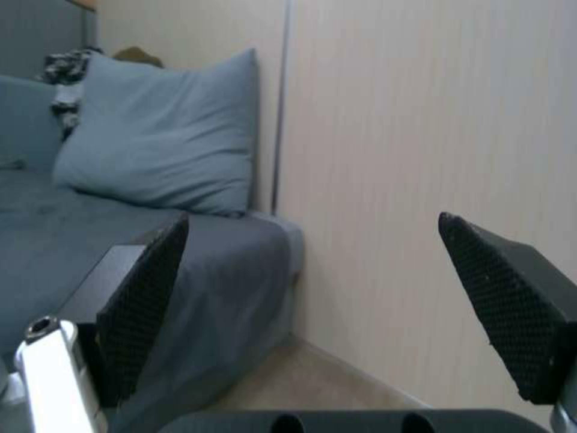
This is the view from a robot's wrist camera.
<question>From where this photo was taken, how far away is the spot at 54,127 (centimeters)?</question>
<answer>131 centimeters</answer>
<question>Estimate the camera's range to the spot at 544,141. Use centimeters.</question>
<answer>58 centimeters</answer>
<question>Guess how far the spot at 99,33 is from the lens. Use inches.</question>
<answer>58 inches</answer>
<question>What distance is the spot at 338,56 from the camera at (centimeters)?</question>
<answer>80 centimeters</answer>
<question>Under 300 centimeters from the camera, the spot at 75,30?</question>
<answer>yes</answer>
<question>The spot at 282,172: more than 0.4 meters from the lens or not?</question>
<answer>yes</answer>
